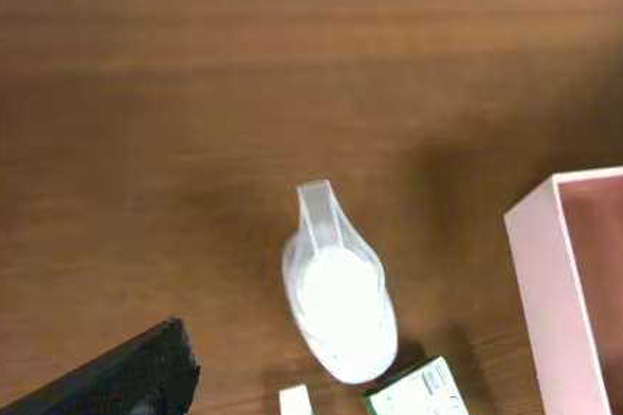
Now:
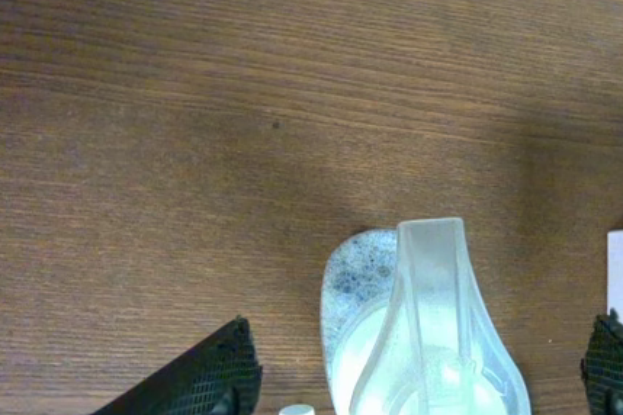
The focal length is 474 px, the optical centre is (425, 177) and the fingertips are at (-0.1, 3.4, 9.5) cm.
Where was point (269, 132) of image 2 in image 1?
[238, 195]
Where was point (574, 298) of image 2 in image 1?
[489, 269]
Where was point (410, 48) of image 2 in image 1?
[329, 115]
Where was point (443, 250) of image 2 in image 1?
[322, 200]
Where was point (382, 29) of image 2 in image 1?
[307, 106]
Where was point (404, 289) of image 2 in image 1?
[300, 222]
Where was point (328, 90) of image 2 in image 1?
[275, 157]
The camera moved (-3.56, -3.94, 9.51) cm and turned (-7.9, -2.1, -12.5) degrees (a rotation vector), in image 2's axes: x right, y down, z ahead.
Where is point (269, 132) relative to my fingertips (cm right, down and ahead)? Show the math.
Same point in image 1: (238, 195)
Lens distortion: small
Without the rotation = (238, 195) rotated by (7.9, 2.1, 12.5) degrees = (264, 91)
Parallax in y = 91 − 132 = -41 px
Pixels from centre = 91 − 177 = -86 px
Depth = (focal length × move down − pixels from centre × move ahead) / parallax = (474 × (-3.94) − (-86) × 9.51) / (-41) = (-1867.56 − (-817.86)) / (-41) = -1049.7 / (-41) = 25.6 cm
Right of the camera = (x − centre x) × depth / focal length = (269 − 425) × 25.6 / 474 = -8.4 cm
Down from the camera = (y − centre y) × depth / focal length = (132 − 177) × 25.6 / 474 = -2.4 cm
From the fingertips = (right, down, depth) − fingertips = (-8.4, -2.4, 25.6) − (-0.1, 3.4, 9.5) = (-8.3, -5.8, 16.1) cm
Would closing now pinch that exact spot? no
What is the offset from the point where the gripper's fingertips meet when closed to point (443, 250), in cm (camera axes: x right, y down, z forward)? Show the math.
Same point in image 1: (322, 200)
Lens distortion: small
Without the rotation = (322, 200) rotated by (7.9, 2.1, 12.5) degrees = (344, 114)
Parallax in y = 114 − 250 = -136 px
Pixels from centre = 114 − 177 = -63 px
Depth = (focal length × move down − pixels from centre × move ahead) / parallax = (474 × (-3.94) − (-63) × 9.51) / (-136) = (-1867.56 − (-599.13)) / (-136) = -1268.43 / (-136) = 9.3 cm
Right of the camera = (x − centre x) × depth / focal length = (443 − 425) × 9.3 / 474 = 0.4 cm
Down from the camera = (y − centre y) × depth / focal length = (250 − 177) × 9.3 / 474 = 1.4 cm
From the fingertips = (right, down, depth) − fingertips = (0.4, 1.4, 9.3) − (-0.1, 3.4, 9.5) = (0.5, -2.0, -0.2) cm
Would closing now pinch that exact spot? no
